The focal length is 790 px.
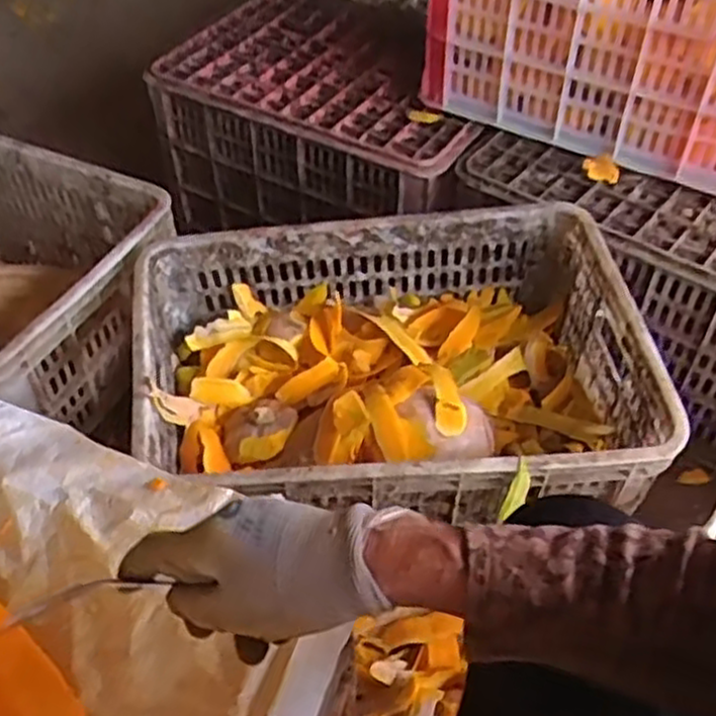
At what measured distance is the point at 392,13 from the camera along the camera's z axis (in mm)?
1334

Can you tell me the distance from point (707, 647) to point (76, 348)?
78.0 cm

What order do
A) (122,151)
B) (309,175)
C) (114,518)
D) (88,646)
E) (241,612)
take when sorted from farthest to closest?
(122,151)
(309,175)
(114,518)
(88,646)
(241,612)

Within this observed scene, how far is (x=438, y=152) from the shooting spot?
42.55 inches

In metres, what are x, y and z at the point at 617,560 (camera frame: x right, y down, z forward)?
(0.129, 0.101, 0.385)

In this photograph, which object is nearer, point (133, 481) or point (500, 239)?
point (133, 481)

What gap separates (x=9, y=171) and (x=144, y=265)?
13.17 inches

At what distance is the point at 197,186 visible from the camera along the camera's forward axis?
4.356 ft

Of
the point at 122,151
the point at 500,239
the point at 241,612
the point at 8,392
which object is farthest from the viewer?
the point at 122,151

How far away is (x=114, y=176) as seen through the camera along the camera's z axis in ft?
3.405

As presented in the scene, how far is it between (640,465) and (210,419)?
48.1 cm

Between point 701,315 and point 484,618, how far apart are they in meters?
0.706

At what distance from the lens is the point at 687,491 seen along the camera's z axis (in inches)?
43.39

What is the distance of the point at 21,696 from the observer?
0.433 metres

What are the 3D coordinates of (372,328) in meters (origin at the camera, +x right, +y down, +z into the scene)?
(0.018, -0.034, 0.980)

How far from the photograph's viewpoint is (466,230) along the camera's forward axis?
3.180 feet

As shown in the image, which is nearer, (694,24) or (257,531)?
(257,531)

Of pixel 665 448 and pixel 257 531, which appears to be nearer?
pixel 257 531

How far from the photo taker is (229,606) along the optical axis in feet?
1.268

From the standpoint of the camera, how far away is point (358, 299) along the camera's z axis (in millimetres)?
1038

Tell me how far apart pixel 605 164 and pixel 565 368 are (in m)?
0.263

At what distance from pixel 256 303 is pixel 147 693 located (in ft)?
1.993

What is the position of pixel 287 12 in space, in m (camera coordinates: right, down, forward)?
(-0.109, -0.533, 1.312)
